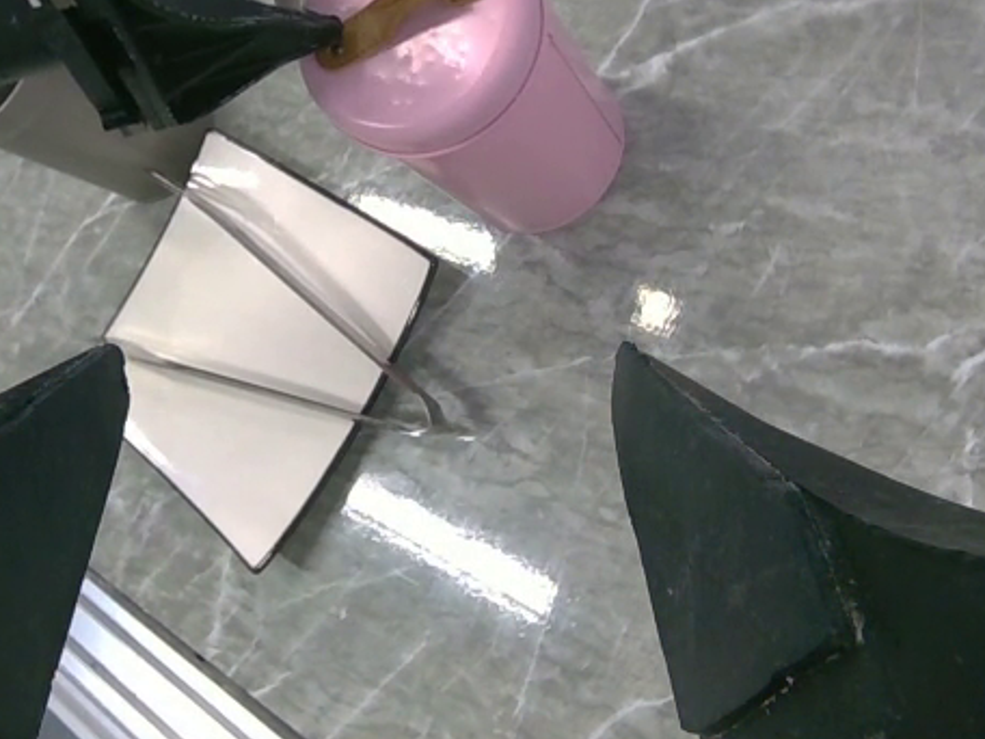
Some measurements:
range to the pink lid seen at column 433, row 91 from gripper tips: 8.6 inches
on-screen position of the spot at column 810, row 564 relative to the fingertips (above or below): below
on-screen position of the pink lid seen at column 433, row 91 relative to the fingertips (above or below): above
